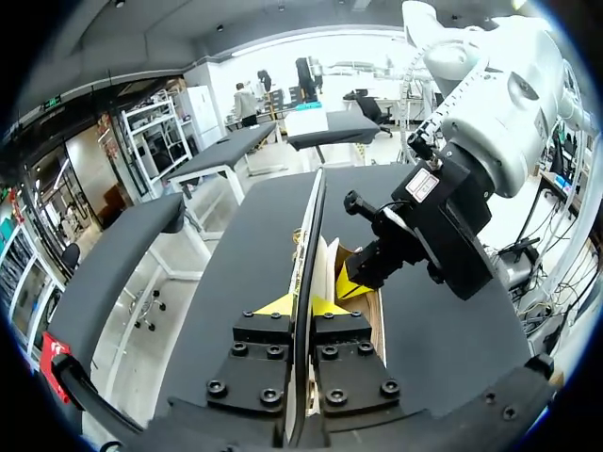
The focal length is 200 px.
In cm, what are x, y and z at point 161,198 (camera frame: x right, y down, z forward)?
(-87.7, -16.3, 102.4)

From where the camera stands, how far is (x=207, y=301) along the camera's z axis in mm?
387

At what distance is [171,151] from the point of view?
2.997 m

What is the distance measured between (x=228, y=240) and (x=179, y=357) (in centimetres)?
35.2

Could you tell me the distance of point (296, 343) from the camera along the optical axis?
82 mm

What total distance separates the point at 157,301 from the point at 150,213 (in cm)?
87.8

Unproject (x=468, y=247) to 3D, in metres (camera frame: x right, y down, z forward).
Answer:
(0.100, 0.014, 0.087)

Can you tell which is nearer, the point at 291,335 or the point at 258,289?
the point at 291,335

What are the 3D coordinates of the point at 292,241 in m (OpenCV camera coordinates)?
(-0.022, 0.043, 0.496)

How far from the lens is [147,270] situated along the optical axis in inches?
59.82

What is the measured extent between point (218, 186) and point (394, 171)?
2.962 meters

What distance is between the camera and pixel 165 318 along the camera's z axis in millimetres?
1175

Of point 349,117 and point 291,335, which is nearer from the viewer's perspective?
point 291,335

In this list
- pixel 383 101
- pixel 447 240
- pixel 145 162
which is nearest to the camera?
pixel 447 240

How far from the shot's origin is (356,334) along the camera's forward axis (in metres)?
0.077

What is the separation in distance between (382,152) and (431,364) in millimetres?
3403

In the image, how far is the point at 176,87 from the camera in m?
3.145

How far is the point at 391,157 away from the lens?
9.261ft

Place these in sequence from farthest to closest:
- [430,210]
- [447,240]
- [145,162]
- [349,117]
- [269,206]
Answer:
[145,162] > [349,117] > [269,206] > [430,210] > [447,240]

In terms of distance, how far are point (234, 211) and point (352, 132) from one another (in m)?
1.601

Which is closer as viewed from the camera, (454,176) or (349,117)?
(454,176)

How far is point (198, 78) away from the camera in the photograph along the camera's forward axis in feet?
12.532

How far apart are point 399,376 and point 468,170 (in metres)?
0.286
